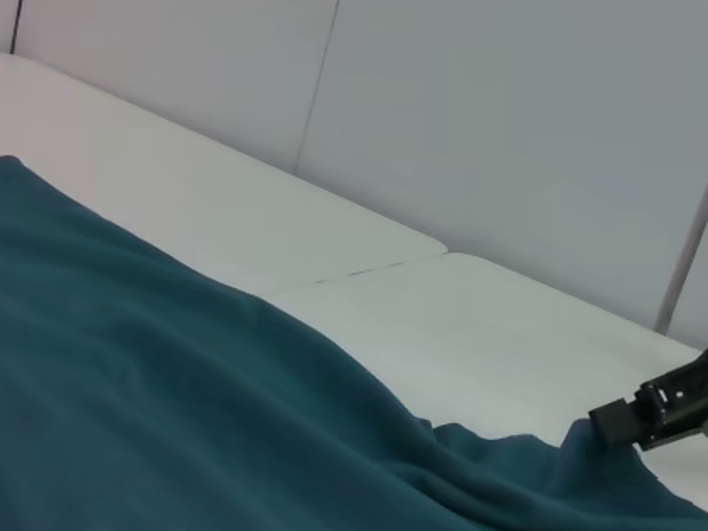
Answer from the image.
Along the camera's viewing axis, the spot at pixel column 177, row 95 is 42.0 inches out.
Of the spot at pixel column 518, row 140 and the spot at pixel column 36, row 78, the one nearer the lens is the spot at pixel column 518, row 140.
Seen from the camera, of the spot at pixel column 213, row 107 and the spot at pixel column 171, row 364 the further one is the spot at pixel column 213, row 107.
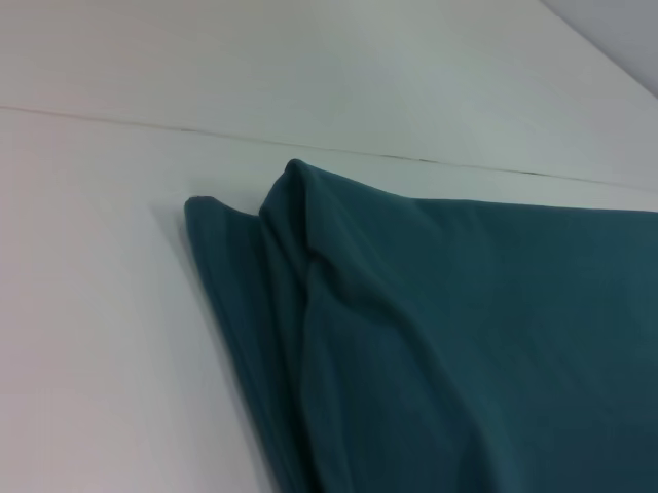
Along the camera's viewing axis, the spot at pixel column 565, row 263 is 16.0 inches out.
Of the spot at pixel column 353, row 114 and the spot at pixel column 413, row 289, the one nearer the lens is the spot at pixel column 413, row 289.
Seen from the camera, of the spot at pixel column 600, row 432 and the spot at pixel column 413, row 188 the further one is the spot at pixel column 413, row 188.
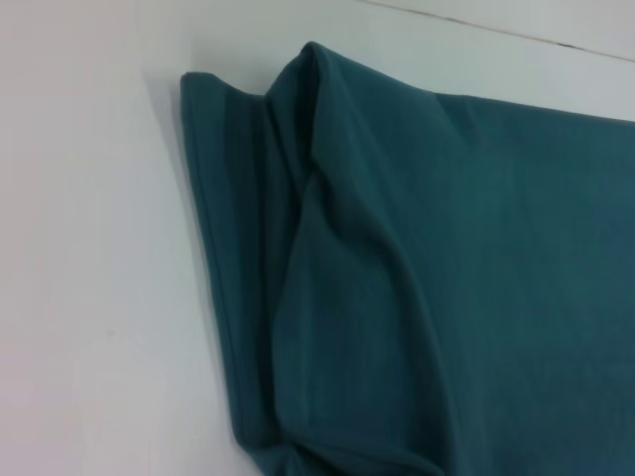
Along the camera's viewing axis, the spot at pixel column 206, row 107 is 9.8 inches out.
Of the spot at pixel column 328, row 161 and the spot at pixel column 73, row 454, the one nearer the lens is the spot at pixel column 73, row 454.
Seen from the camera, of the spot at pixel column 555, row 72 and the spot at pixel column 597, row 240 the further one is the spot at pixel column 555, row 72.
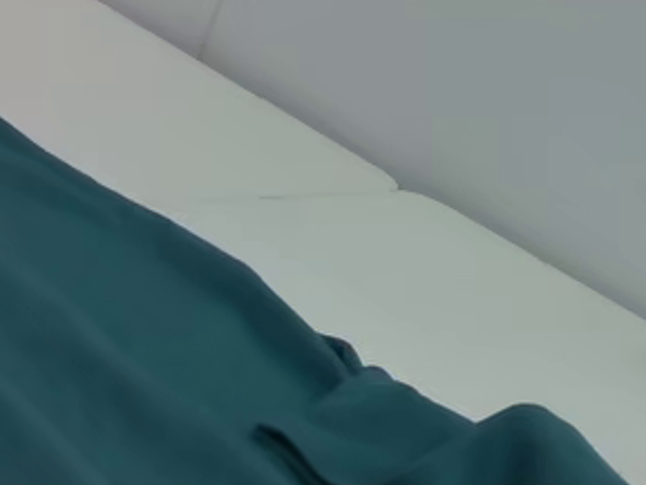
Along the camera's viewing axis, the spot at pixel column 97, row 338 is 18.4 inches out.
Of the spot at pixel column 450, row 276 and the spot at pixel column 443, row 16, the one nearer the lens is the spot at pixel column 450, row 276.
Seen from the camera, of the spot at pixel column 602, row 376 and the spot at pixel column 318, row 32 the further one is the spot at pixel column 318, row 32.
